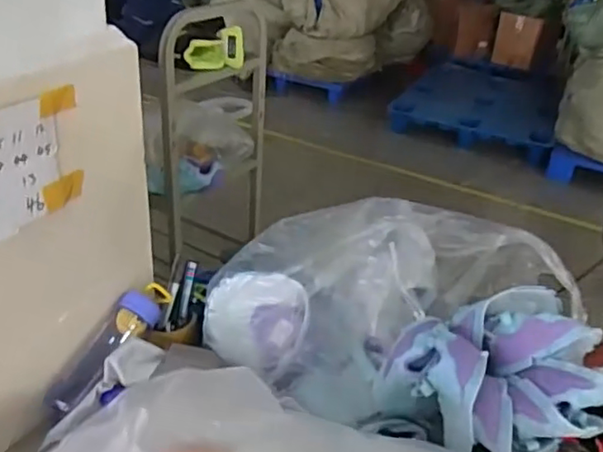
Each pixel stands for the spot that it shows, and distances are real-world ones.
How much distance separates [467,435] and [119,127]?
0.544m

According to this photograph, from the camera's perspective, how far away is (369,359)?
2.617ft

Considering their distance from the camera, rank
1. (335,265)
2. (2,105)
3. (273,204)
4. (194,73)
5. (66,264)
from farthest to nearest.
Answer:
(273,204) → (194,73) → (335,265) → (66,264) → (2,105)

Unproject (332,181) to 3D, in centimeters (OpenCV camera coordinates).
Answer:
(14.5, -21.1, 283.8)

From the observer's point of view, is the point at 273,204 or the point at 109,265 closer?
the point at 109,265

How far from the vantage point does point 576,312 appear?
35.26 inches

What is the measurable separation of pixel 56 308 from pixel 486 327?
543mm

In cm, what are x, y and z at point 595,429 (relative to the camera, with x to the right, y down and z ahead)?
(33.0, 22.8, 67.9)

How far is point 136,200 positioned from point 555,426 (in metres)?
0.583

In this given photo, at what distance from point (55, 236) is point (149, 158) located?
57.0cm

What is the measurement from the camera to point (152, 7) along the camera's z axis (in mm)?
1225

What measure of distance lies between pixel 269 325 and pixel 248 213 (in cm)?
63.2

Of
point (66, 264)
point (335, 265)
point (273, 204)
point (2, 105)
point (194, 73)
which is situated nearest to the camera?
point (2, 105)

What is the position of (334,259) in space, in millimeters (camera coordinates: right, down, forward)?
(46, 46, 827)

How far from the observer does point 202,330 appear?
2.836 ft

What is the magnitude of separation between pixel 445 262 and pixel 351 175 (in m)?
2.006

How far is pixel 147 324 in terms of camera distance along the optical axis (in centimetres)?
83.7

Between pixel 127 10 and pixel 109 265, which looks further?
pixel 127 10

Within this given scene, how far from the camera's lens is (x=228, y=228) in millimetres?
1452

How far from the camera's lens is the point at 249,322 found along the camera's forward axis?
2.837ft

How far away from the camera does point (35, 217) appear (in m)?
0.672

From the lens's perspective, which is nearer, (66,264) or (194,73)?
(66,264)

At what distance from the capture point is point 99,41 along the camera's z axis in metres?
0.685
